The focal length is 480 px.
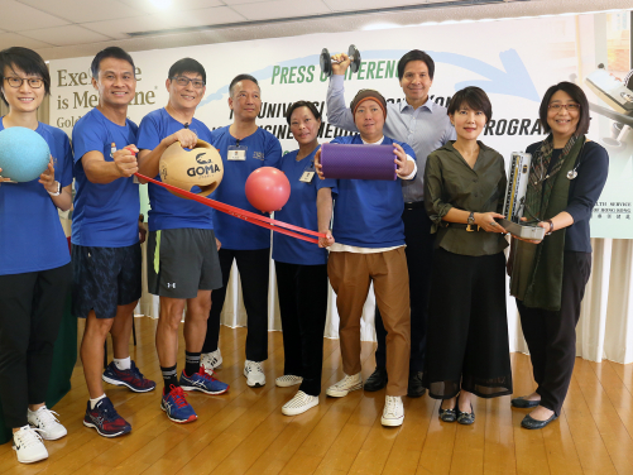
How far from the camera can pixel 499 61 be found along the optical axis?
3.35 metres

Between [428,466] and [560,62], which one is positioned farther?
[560,62]

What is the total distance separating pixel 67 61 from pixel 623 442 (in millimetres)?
5198

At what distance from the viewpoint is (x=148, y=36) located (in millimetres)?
4459

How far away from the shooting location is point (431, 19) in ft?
12.4

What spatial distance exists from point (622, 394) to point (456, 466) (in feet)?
4.85

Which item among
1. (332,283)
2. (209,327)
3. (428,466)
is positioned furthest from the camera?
(209,327)

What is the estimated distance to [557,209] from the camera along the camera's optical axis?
2268 mm

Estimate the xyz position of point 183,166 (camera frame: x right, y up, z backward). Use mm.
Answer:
(-579, 313, -2110)

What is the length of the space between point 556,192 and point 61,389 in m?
2.79

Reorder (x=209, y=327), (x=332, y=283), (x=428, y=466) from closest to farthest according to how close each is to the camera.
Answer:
(x=428, y=466) → (x=332, y=283) → (x=209, y=327)

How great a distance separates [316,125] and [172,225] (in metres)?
0.97

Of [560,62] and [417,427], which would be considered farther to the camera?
[560,62]

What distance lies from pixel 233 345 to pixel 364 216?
1.90 m

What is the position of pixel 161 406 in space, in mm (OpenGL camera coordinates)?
(-835, -908, -2599)

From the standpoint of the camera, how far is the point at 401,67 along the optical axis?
2.69 meters

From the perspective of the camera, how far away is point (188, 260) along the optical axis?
7.73 ft

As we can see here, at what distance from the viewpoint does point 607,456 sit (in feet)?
6.89

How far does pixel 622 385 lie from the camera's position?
9.70ft

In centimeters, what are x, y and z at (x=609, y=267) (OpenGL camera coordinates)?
(216, -22, -344)

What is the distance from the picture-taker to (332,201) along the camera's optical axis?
2.52 meters

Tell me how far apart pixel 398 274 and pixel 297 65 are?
7.25 ft
